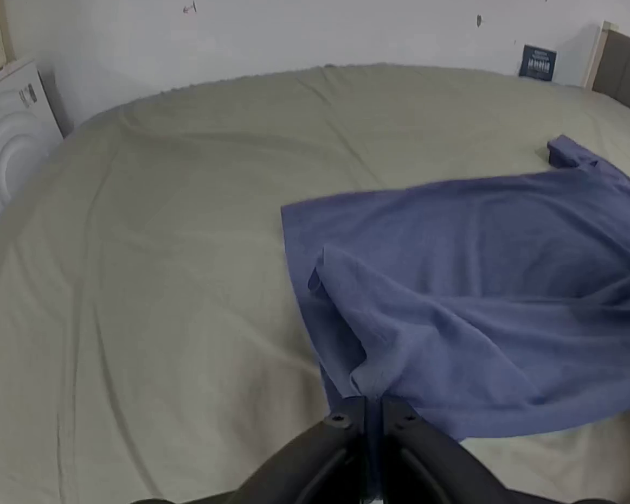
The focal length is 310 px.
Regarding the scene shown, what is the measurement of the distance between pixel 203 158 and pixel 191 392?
363 mm

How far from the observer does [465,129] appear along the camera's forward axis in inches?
18.96

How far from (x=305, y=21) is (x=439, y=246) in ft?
3.094

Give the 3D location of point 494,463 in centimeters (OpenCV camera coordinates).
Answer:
(12.2, 15.3, 15.9)

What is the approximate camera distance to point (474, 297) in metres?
0.223

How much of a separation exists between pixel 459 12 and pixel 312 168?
941mm

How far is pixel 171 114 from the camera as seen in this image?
2.187ft

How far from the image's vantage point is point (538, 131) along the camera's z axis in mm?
485

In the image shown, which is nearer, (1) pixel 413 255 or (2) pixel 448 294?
(2) pixel 448 294

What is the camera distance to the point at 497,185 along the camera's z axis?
1.069ft

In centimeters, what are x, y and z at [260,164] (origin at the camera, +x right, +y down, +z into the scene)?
(-8.0, -12.4, 43.0)

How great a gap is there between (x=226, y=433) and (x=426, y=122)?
0.546 meters

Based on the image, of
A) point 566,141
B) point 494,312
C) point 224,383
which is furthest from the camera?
point 566,141

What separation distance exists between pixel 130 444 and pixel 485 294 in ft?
1.072

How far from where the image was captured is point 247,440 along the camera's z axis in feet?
0.646

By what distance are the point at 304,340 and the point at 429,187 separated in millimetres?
226

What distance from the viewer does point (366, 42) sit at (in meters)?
0.881

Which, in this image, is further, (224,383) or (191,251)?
(191,251)

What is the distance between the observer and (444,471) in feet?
0.184

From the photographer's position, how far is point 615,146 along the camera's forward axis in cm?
45.2

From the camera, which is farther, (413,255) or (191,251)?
(191,251)

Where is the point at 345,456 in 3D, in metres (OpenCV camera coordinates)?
(0.006, 0.055, 0.072)

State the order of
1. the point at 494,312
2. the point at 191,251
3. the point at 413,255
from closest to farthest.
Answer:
the point at 494,312 → the point at 413,255 → the point at 191,251
